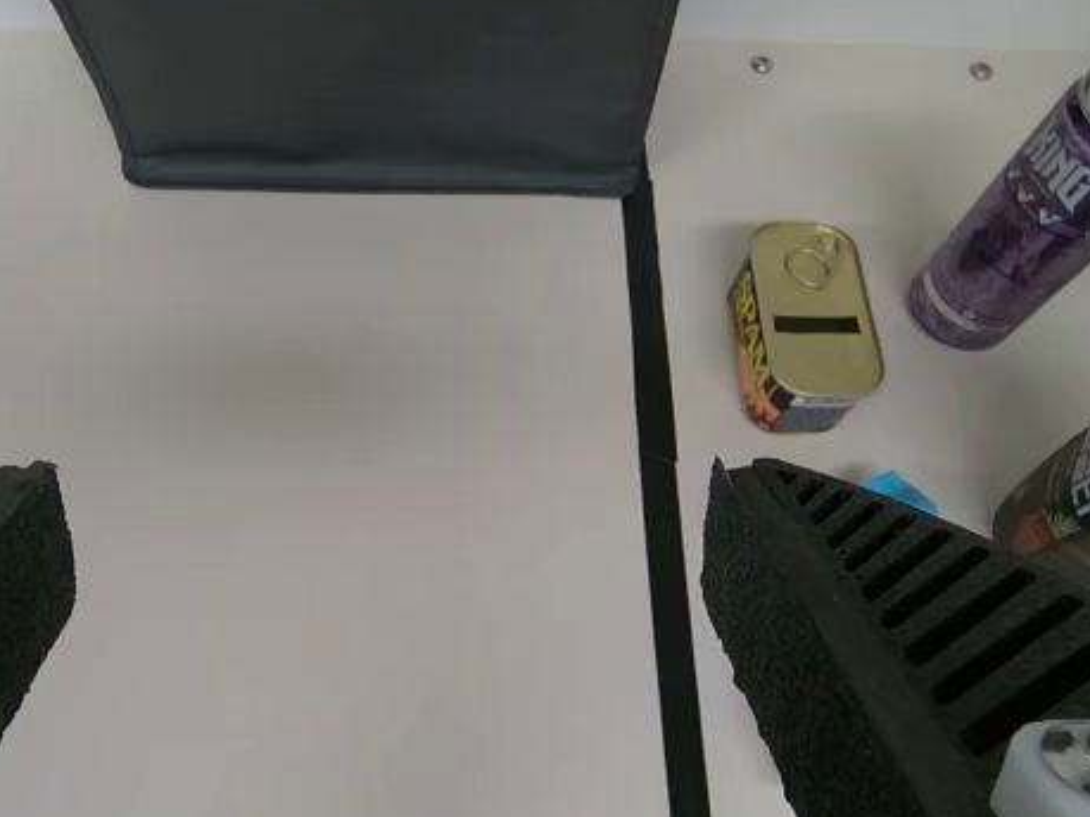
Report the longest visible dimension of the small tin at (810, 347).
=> around 10.9 centimeters
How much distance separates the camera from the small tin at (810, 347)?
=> around 45.1 centimeters
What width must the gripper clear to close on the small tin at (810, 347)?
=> around 6.4 centimeters
